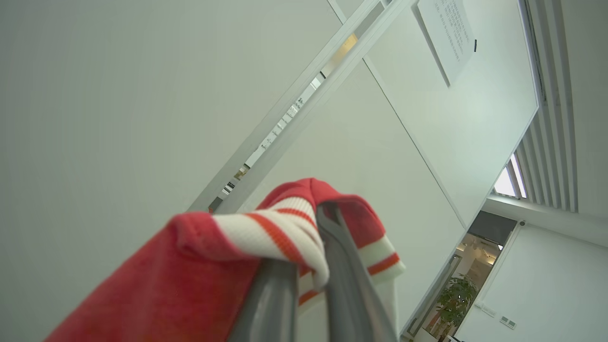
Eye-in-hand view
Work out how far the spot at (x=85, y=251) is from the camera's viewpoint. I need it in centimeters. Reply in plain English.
The spot at (x=85, y=251) is at a depth of 41.3 centimetres.
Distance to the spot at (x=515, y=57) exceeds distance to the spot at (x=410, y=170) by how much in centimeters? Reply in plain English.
How much farther the spot at (x=515, y=57) is than the spot at (x=410, y=170) from the camera: 15.2 centimetres.
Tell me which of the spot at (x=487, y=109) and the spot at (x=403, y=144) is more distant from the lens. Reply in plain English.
Ranking the spot at (x=487, y=109) and the spot at (x=403, y=144) by depth, the farther comes out as the spot at (x=487, y=109).
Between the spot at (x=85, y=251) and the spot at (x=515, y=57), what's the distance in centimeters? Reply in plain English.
The Euclidean distance from the spot at (x=85, y=251) to the spot at (x=515, y=57) measures 152.7 centimetres.
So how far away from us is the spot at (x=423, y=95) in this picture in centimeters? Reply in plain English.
In camera coordinates, the spot at (x=423, y=95) has a depth of 72.4 centimetres.
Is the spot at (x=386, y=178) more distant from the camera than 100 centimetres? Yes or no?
no
